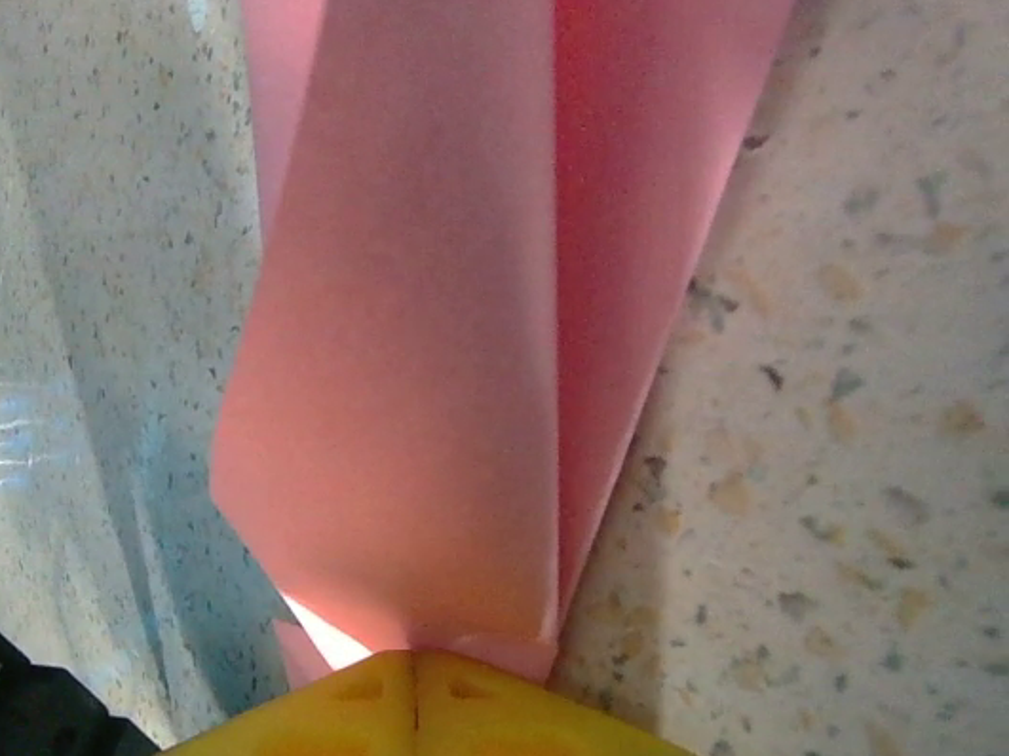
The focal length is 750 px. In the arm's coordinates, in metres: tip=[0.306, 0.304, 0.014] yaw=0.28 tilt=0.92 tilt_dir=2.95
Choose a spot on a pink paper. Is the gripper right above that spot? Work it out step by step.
Pink paper: pixel (443, 331)
Spot straight below the gripper: (453, 676)
Error right in the picture ≈ 0.004 m
Error up in the picture ≈ 0.045 m
Picture right, in the arm's axes = (cos(yaw), sin(yaw)) = (cos(0.28), sin(0.28)) = (0.961, 0.276)
Picture up, in the arm's axes = (-sin(yaw), cos(yaw)) = (-0.276, 0.961)
Move = error right × picture right + error up × picture up = 0.004 × (0.961, 0.276) + 0.045 × (-0.276, 0.961) = (-0.009, 0.044) m
New position = tip + move = (0.306, 0.304) + (-0.009, 0.044) = (0.297, 0.348) m
Length of the move = √((-0.009)² + 0.044²) = 0.045 m
Lined up (within 0.02 m)? 0.045 ≥ 0.02, so no
